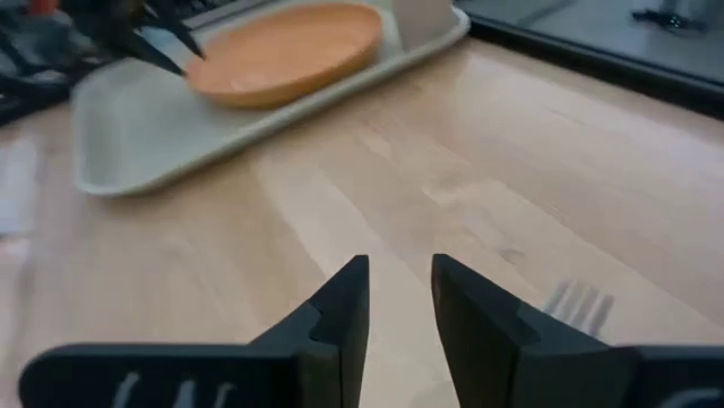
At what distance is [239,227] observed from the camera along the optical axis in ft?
0.904

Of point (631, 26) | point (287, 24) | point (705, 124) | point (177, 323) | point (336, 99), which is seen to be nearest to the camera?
point (177, 323)

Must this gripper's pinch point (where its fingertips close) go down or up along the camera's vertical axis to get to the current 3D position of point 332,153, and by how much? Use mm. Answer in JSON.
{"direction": "up", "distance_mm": 65}

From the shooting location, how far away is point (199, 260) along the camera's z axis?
0.258 metres

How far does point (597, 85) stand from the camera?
12.50 inches

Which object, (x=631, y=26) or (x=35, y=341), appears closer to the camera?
(x=35, y=341)

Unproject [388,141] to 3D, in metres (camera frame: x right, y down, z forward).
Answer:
(0.022, -0.057, 0.317)

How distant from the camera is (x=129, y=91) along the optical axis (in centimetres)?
49.6

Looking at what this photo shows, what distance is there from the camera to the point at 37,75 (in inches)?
20.19

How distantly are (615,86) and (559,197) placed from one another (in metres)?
0.152

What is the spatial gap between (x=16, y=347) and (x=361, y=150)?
0.901 feet

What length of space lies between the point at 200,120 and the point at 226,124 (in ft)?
0.132

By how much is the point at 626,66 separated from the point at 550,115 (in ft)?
0.266

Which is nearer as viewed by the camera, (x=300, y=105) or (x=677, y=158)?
(x=677, y=158)

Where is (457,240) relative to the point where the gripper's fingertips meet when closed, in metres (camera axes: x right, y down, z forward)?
(0.049, 0.003, 0.121)

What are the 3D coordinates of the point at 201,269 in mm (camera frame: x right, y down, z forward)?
(-111, 43, 252)

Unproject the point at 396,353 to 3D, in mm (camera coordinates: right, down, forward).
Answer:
(17, 75, 188)

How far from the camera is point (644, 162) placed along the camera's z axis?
9.73 inches

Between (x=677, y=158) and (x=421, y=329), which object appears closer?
(x=421, y=329)

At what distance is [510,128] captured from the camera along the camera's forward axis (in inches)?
11.76

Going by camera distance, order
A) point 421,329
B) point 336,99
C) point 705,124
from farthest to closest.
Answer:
point 336,99, point 705,124, point 421,329

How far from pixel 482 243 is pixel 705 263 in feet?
0.369

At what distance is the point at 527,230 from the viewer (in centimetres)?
22.6

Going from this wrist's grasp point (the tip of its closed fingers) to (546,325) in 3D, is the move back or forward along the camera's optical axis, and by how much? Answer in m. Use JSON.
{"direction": "back", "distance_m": 0.046}

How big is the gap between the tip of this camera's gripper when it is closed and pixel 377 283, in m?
0.113

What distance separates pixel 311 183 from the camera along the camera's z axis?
0.972 ft

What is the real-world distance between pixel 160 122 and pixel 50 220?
149 mm
